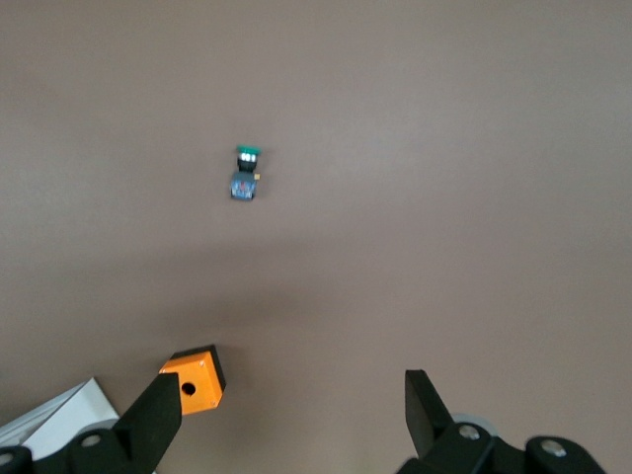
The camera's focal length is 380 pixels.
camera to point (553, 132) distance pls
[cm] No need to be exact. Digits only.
60
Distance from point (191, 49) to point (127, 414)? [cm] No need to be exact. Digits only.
59
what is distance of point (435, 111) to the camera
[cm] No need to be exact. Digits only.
59
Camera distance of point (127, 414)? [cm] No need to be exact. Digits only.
12
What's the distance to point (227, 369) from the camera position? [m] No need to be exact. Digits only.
0.65
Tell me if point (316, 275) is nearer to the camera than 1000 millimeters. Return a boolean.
True
